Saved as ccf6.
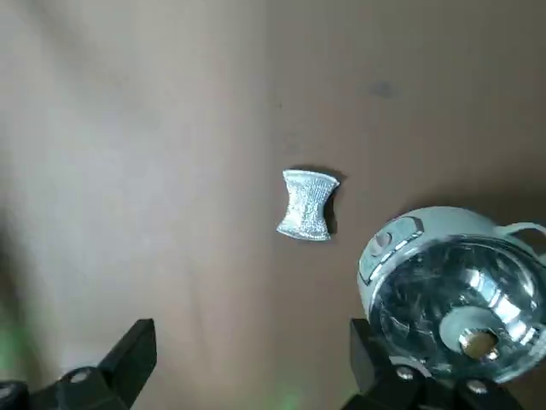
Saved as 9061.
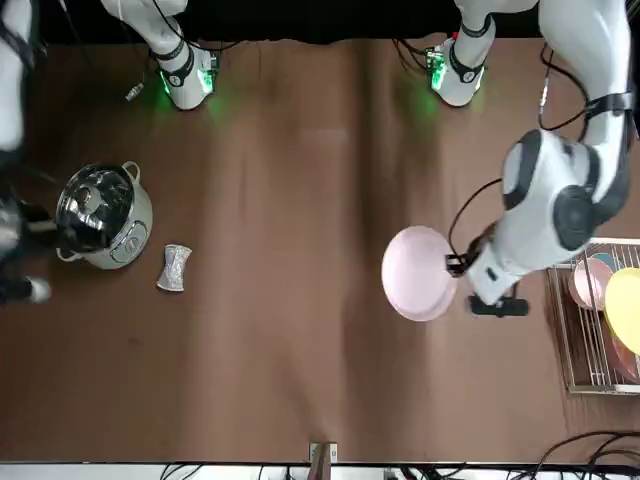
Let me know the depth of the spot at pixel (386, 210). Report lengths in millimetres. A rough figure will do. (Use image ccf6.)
550 millimeters.

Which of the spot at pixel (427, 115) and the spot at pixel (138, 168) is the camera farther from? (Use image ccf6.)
The spot at pixel (138, 168).

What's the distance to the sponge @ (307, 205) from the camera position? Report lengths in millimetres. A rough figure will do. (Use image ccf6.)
551 millimeters.

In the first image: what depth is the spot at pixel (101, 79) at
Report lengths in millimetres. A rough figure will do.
553 millimeters.

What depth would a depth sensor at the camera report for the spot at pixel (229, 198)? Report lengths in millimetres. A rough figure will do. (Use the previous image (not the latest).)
583 millimeters.

